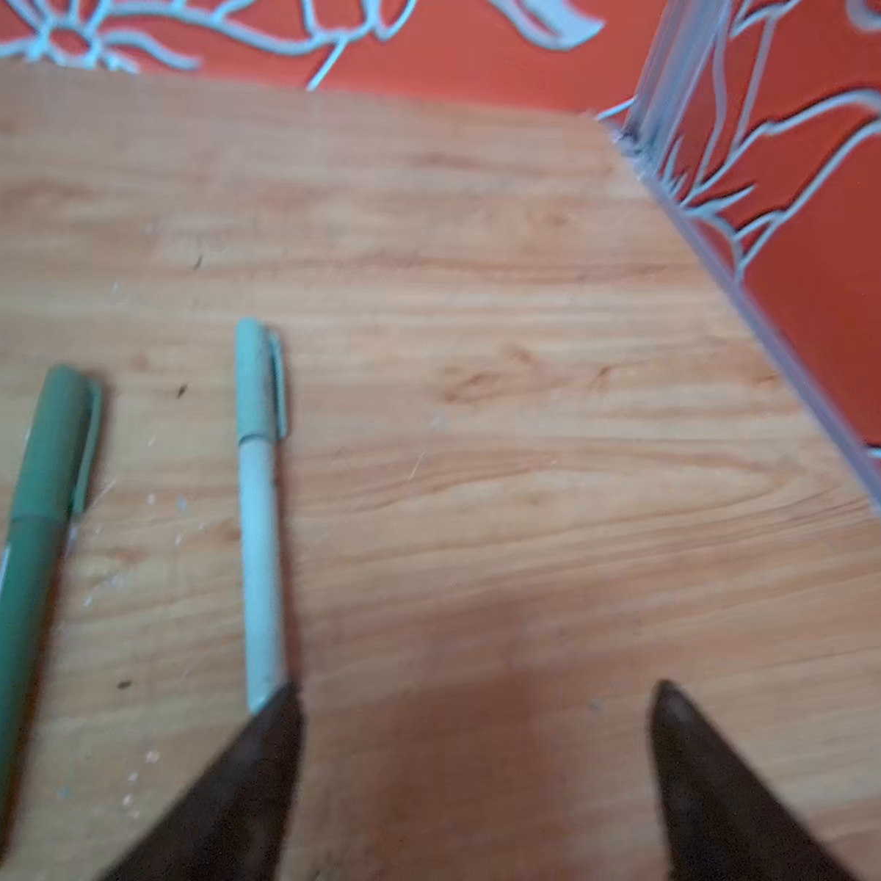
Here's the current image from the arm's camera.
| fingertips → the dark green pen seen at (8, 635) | 128 millimetres |
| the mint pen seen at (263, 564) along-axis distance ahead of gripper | 56 millimetres |
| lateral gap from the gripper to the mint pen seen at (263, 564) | 67 millimetres to the left |
